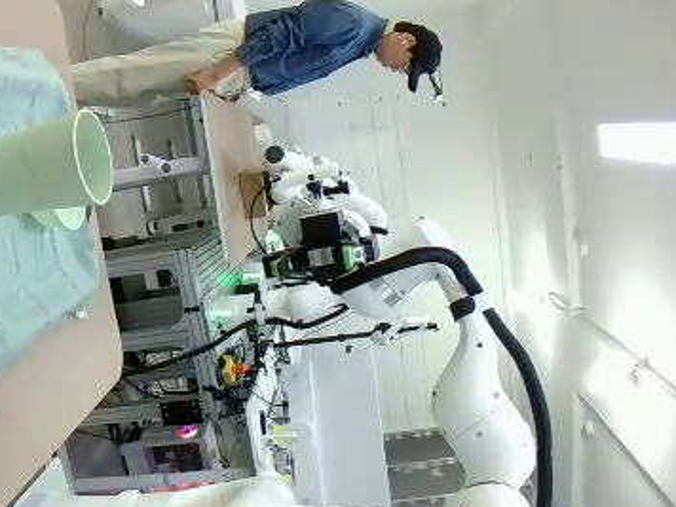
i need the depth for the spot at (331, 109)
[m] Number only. 5.10
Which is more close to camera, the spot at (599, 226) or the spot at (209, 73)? spot at (209, 73)
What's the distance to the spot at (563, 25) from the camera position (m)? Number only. 3.86
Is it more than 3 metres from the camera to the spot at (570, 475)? Yes.
